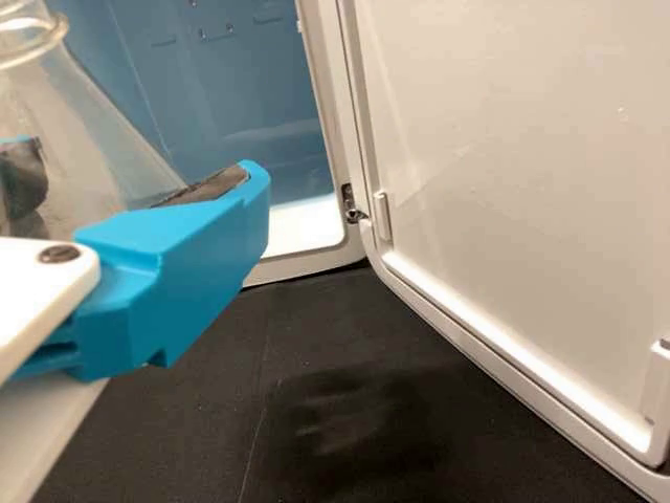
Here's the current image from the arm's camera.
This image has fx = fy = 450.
Where in the image do you see the open door, and how far from the camera (in cm)? Don't guess: give "none" if it isn't shown.
(503, 188), 20 cm
